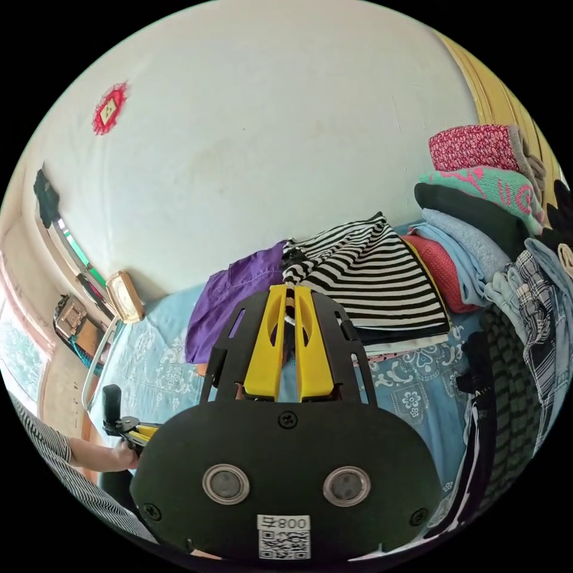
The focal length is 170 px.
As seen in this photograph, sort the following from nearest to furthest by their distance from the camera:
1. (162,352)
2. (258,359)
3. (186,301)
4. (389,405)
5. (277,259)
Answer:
(258,359) < (389,405) < (277,259) < (162,352) < (186,301)

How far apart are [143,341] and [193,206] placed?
2.342ft

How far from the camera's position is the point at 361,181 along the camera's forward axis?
425 mm

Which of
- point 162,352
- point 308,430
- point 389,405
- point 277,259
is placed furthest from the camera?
point 162,352

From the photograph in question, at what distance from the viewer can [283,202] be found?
1.634 ft

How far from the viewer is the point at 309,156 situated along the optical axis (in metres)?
0.389

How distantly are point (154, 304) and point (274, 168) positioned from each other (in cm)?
98.9

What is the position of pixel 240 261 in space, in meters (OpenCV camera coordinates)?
(-0.150, -0.097, 0.545)

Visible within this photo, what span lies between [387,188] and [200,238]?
70.4 centimetres

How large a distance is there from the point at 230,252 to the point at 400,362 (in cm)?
66.0

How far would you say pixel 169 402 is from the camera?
0.383 m

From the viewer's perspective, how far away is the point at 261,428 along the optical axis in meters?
0.042

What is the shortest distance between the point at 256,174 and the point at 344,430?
0.573 metres

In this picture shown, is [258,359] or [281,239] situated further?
[281,239]

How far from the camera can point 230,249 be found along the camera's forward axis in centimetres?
63.4

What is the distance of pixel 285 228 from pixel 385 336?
0.473 m

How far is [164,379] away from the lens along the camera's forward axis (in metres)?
0.452

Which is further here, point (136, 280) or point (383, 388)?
point (136, 280)

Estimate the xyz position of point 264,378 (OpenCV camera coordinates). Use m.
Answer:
(-0.009, 0.036, 0.063)

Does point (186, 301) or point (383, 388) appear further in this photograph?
point (186, 301)

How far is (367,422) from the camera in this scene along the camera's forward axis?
0.136 feet

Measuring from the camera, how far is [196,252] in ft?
2.122

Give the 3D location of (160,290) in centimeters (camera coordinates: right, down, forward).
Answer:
(-74.9, 0.0, 83.3)
